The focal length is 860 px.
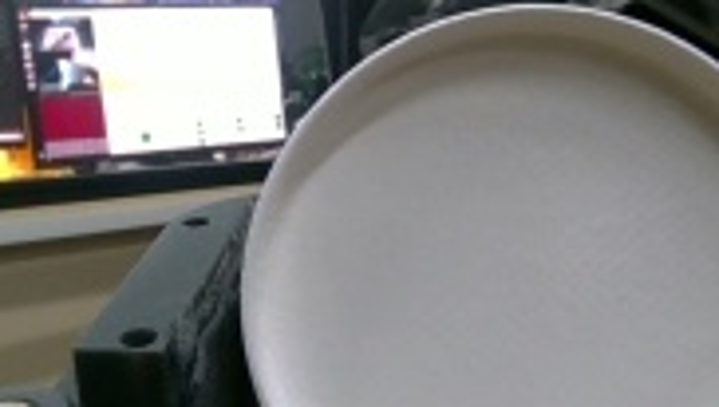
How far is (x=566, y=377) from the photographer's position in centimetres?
8.7

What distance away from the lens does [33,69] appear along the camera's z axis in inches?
74.94

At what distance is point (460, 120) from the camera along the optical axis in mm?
95

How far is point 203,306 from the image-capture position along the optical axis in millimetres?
85

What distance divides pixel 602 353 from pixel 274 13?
7.041 feet

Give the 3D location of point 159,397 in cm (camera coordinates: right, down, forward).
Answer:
(-1.7, 1.7, 7.4)

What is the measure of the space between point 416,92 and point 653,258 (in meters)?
0.032

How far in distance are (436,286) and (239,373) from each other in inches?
0.91

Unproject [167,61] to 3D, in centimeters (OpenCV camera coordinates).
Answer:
(-43.9, -32.7, 204.1)

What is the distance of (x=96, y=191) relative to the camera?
1201 millimetres

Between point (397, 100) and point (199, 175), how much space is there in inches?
49.10

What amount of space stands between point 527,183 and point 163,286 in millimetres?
40

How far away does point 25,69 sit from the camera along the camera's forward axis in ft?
6.222

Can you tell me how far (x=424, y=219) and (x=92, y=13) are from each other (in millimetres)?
1992

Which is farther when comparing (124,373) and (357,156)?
(357,156)

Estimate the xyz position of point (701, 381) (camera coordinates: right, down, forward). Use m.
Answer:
(0.035, 0.018, 0.085)

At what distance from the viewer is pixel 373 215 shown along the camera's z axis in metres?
0.094

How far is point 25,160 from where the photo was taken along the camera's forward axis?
192.4cm

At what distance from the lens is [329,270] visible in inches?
3.63
